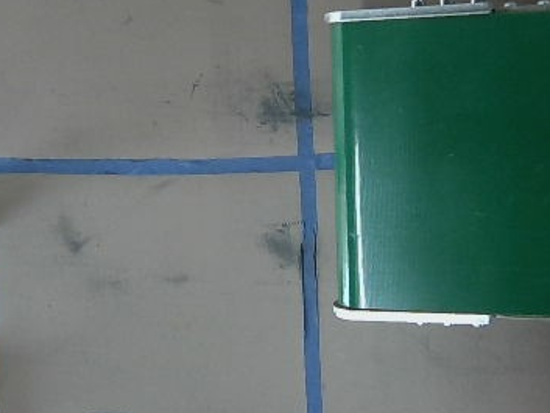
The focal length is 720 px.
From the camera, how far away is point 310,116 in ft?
1.451

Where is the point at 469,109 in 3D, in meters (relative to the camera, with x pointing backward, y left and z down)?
(-0.355, -0.097, -0.048)

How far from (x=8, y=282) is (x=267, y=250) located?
192mm

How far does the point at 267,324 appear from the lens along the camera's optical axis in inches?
18.65

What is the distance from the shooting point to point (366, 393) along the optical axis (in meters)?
0.465

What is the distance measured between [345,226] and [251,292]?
0.117m

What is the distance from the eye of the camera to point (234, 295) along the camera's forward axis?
47.6cm

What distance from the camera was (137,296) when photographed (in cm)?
49.3

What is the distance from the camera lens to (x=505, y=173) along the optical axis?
1.168 feet

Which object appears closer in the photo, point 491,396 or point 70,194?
point 491,396

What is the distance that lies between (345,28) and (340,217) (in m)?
0.098

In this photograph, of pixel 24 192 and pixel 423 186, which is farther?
pixel 24 192

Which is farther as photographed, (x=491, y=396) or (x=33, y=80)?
(x=33, y=80)

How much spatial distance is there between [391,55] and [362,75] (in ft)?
0.059

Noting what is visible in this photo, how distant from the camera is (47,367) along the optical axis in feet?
1.705

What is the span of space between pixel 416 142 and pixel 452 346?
14.9 cm

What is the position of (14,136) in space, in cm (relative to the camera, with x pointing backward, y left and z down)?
(-49.5, 17.8, -4.8)

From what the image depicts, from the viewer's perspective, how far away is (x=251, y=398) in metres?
0.485

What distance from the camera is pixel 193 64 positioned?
455 millimetres

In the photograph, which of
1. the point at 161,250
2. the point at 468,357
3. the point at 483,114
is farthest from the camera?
the point at 161,250

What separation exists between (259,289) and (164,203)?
84mm

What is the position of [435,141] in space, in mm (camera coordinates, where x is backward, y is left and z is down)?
(-361, -81, -33)

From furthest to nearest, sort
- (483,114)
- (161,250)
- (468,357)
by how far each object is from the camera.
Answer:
(161,250) > (468,357) > (483,114)
